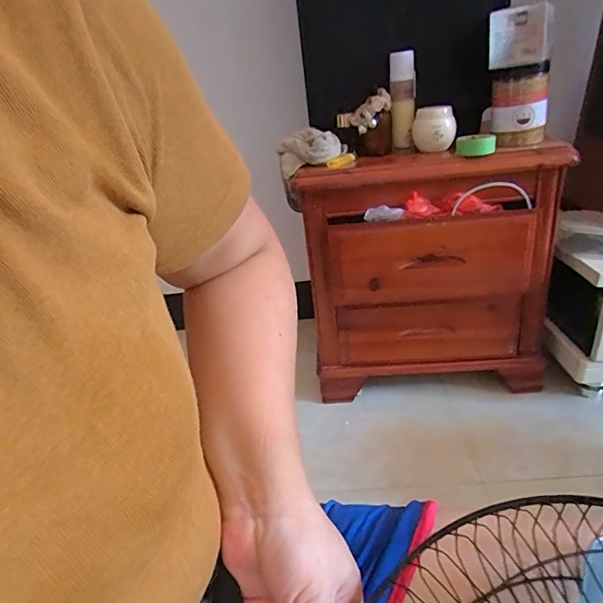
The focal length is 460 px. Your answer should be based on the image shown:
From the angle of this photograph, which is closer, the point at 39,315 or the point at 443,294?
the point at 39,315

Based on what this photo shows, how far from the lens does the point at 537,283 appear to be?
31.96 inches

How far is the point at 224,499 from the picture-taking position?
274mm

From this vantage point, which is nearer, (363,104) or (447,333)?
(363,104)

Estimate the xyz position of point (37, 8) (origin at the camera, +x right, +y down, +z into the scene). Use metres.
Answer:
(-0.093, -0.103, 0.163)

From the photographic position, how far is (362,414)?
948 millimetres

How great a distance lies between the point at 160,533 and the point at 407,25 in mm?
890

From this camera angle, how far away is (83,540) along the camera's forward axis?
0.143 metres

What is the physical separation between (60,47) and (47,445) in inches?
5.52

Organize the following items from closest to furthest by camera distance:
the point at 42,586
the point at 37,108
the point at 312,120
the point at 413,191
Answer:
the point at 42,586 < the point at 37,108 < the point at 413,191 < the point at 312,120

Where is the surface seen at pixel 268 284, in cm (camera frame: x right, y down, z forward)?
(-2.5, -1.3, 34.6)

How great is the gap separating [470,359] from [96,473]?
2.881ft

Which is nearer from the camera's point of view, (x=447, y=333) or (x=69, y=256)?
(x=69, y=256)

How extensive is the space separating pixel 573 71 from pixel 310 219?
67.1cm

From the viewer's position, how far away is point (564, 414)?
35.04 inches

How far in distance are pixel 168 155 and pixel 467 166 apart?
64.0 cm

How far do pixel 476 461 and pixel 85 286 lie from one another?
2.616ft

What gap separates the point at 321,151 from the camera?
77.7 centimetres

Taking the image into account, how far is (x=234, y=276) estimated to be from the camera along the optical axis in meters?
0.336

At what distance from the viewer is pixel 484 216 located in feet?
2.515

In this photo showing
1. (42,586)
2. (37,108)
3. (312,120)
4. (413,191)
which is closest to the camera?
(42,586)

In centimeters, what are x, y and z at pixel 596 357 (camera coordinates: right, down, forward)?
(52.7, 10.0, 82.2)

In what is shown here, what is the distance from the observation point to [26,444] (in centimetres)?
13.8
